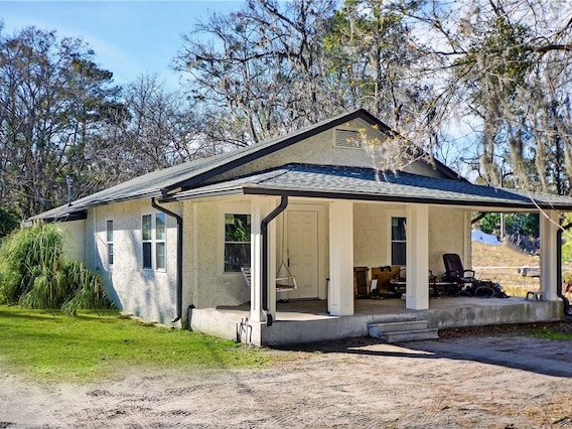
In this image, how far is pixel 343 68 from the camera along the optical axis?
23.4 meters

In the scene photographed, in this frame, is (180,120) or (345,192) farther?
(180,120)

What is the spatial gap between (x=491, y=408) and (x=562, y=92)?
12.5 ft

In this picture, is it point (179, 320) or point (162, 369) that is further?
point (179, 320)

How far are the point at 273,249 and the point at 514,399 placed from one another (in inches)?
178

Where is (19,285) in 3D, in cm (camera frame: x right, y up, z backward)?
(-671, -179, -1534)

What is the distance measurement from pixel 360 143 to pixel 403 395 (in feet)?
24.1

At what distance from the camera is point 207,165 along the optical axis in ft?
43.5

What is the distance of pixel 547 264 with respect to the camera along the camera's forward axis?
13108 millimetres

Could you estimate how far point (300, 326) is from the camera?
9997 millimetres

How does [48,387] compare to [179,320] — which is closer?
[48,387]

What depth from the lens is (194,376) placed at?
25.4 feet

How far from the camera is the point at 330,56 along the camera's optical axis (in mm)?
24767

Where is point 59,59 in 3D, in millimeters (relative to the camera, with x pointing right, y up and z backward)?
(-12244, 8373, -32950)

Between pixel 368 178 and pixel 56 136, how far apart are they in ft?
87.3

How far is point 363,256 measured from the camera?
1447cm

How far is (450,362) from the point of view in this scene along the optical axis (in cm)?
869

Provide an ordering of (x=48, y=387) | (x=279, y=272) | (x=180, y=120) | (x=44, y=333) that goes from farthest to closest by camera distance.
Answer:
(x=180, y=120) > (x=279, y=272) > (x=44, y=333) > (x=48, y=387)

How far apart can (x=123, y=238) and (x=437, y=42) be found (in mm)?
9072

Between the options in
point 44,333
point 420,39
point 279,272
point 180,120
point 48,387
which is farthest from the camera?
point 180,120

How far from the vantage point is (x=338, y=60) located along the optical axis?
23.6 meters

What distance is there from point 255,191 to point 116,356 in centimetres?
318

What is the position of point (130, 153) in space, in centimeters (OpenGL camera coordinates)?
(-776, 304, -3029)
